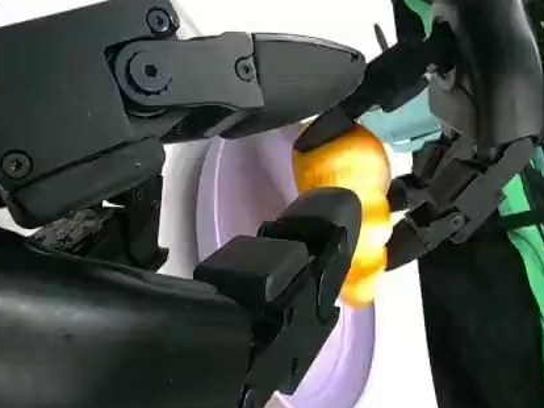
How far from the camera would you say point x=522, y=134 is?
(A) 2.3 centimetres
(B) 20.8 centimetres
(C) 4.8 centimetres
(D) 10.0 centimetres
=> (B)
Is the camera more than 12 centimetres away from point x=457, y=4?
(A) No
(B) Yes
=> (B)
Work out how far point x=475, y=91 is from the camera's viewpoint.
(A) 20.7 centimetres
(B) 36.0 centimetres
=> (A)
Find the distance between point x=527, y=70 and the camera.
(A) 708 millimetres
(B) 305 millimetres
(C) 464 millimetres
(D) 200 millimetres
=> (D)
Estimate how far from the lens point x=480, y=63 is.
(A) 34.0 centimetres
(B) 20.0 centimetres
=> (B)
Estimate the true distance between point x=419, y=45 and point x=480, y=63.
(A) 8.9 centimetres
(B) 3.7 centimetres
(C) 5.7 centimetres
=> (B)
